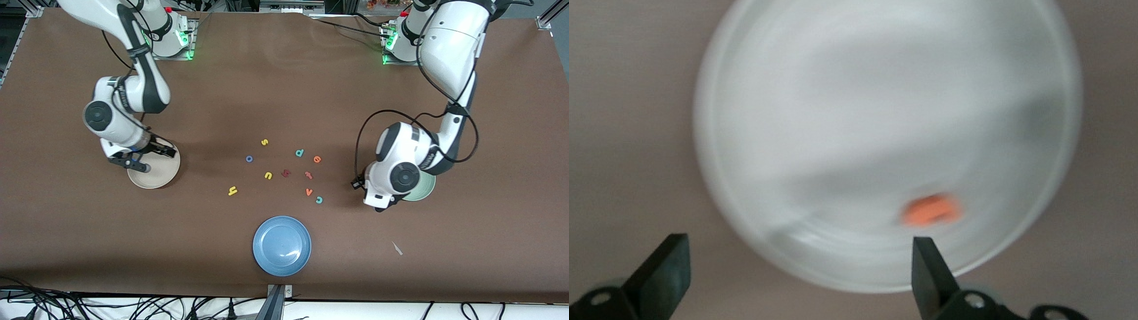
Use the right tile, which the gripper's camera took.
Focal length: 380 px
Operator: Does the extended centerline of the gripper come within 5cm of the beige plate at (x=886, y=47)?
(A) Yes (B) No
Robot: B
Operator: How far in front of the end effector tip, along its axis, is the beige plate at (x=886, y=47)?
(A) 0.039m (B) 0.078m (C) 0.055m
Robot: C
